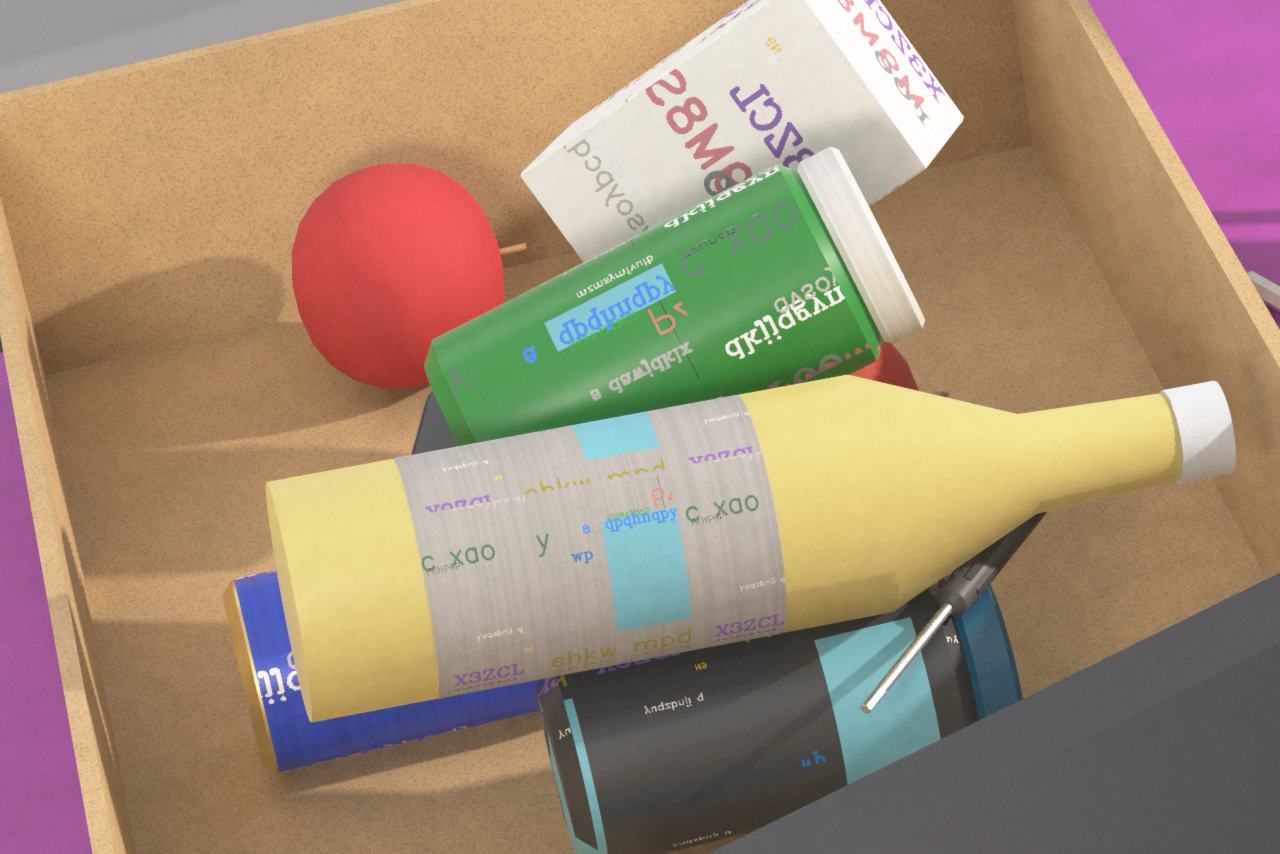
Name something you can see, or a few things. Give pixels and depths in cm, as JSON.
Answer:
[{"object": "bottle", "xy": [684, 528], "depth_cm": 171.9}, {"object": "jar", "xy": [761, 723], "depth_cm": 176.1}]

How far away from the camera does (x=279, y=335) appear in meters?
2.120

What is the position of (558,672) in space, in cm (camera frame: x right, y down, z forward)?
(-2.5, 7.6, 174.2)

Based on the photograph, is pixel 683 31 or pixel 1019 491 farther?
pixel 683 31

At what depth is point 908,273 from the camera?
6.839ft

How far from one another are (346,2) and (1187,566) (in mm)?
2107

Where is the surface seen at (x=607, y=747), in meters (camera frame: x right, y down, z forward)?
(-0.010, 0.100, 1.757)

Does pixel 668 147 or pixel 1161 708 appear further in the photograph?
pixel 668 147

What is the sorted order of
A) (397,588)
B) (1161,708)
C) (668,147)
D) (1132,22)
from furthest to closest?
(1132,22)
(668,147)
(397,588)
(1161,708)

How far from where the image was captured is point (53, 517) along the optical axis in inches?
71.47

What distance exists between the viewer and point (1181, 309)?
191.6 centimetres

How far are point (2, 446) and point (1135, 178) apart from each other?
17.48 inches

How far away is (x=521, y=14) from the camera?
82.04 inches

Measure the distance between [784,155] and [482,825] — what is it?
250 millimetres

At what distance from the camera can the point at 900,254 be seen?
2097 mm

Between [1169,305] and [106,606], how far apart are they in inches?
15.27

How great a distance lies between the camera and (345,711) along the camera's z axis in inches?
68.21

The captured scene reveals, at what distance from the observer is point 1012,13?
6.961 feet
